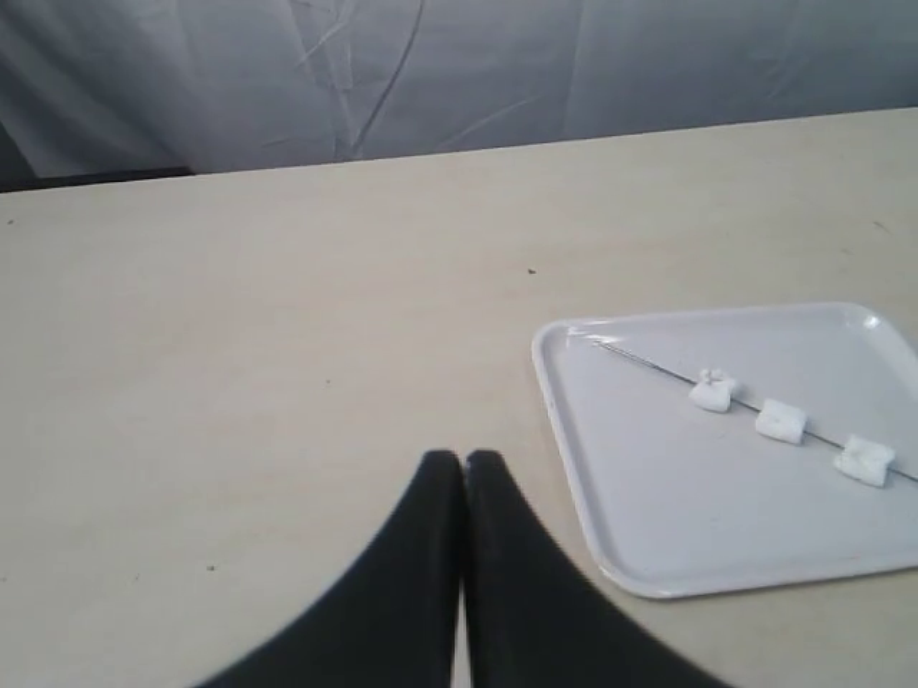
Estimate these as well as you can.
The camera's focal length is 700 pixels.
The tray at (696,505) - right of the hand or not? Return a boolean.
true
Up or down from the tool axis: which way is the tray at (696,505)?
down
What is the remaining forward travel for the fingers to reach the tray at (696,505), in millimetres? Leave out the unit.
233
